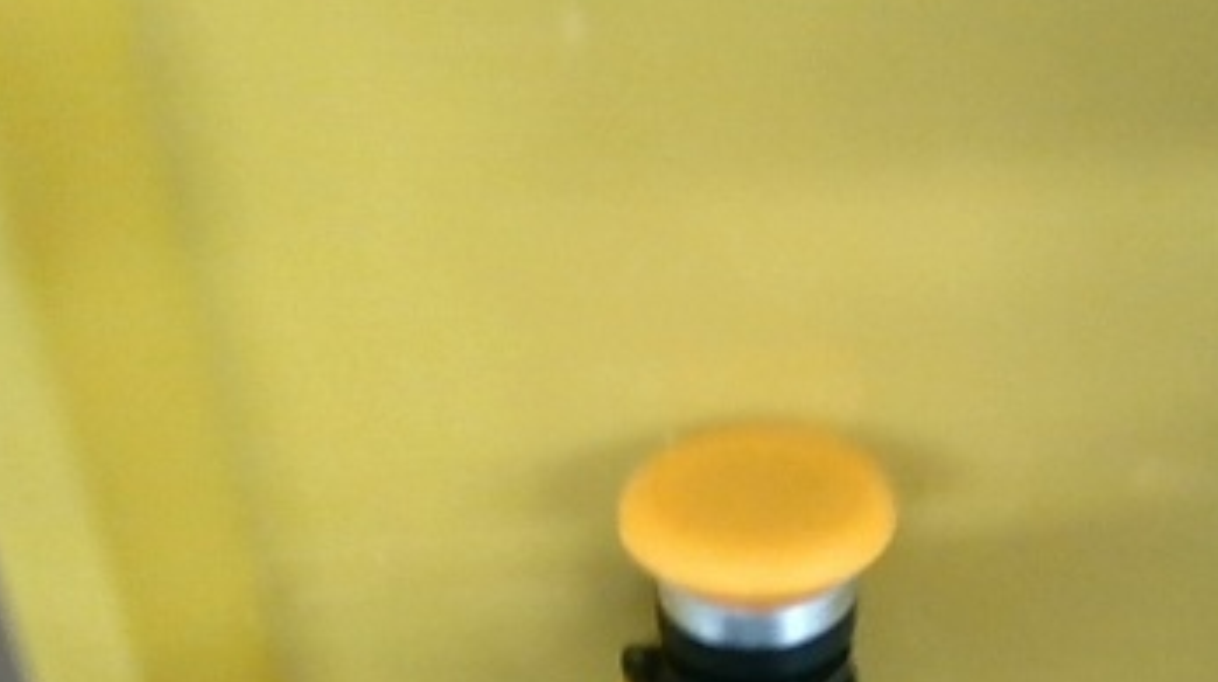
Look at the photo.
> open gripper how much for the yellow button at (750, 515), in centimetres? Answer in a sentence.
The physical width of the yellow button at (750, 515) comes out to 3.7cm.
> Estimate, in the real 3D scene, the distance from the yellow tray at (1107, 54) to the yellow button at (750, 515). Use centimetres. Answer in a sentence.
The 3D distance between the yellow tray at (1107, 54) and the yellow button at (750, 515) comes to 8.0cm.
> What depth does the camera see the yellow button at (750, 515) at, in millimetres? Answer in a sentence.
The yellow button at (750, 515) sits 186mm from the camera.
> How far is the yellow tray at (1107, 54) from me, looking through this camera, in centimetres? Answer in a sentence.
The distance between the lens and the yellow tray at (1107, 54) is 18.6cm.
